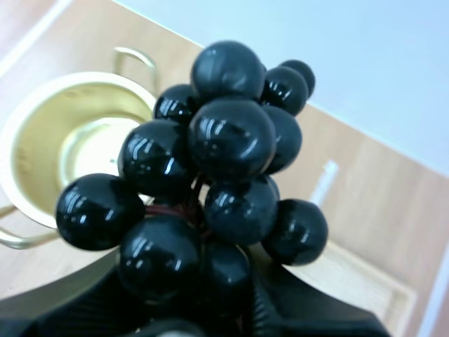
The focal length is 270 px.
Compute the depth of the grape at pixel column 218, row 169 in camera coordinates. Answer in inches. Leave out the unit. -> 2.9
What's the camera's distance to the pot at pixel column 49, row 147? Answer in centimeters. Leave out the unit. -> 29.2
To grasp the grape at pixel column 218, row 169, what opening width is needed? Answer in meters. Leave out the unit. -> 0.025
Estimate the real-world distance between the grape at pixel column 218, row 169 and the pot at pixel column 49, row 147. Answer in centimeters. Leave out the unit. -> 28.9
